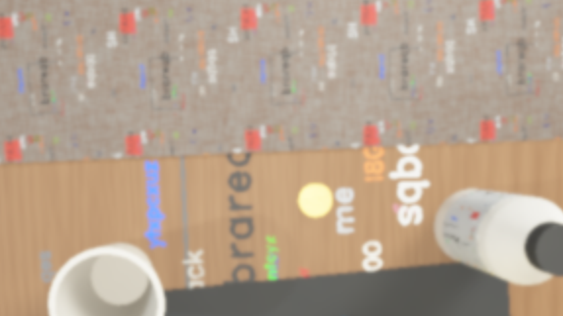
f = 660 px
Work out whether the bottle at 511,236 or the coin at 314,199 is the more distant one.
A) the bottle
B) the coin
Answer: B) the coin
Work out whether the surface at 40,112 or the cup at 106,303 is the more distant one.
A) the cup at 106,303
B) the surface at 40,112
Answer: B) the surface at 40,112
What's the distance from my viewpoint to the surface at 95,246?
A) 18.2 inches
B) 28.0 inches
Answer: A) 18.2 inches
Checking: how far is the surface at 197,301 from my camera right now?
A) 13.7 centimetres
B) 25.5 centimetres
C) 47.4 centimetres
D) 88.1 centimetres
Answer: C) 47.4 centimetres
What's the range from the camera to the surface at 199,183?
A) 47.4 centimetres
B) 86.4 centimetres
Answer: A) 47.4 centimetres
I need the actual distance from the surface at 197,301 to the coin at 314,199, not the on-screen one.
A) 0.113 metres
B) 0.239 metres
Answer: A) 0.113 metres
